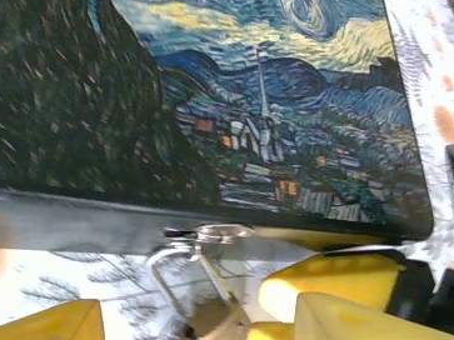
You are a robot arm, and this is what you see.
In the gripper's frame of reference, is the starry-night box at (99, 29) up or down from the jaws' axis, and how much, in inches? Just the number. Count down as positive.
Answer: -1.5
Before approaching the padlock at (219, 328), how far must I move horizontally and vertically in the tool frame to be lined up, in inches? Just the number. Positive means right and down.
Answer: 0.4, 3.7
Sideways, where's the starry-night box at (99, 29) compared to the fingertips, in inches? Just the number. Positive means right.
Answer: -1.2
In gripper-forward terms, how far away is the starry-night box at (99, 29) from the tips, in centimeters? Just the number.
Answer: 8.2
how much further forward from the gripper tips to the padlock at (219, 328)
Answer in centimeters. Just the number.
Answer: 8.5
